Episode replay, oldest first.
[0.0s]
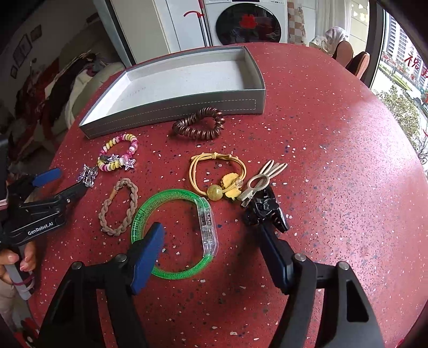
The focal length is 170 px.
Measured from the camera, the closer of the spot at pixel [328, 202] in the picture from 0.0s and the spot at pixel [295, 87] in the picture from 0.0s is the spot at pixel [328, 202] in the picture from 0.0s.
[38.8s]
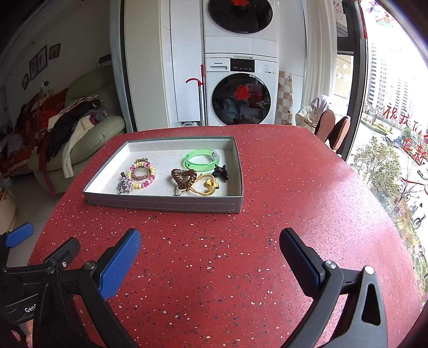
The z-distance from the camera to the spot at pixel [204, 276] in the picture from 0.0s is 11 centimetres.
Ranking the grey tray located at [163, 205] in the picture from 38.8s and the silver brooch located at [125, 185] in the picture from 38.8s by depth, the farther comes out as the silver brooch.
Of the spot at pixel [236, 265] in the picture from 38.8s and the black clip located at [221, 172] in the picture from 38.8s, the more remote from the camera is the black clip located at [221, 172] in the picture from 38.8s.
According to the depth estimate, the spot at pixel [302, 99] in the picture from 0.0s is 19 centimetres from the camera.
